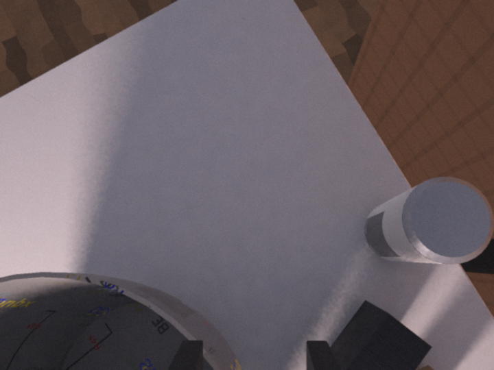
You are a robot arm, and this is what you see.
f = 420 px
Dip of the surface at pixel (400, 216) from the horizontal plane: 88°
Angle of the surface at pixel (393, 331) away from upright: 90°
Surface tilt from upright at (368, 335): 1°
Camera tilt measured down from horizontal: 79°
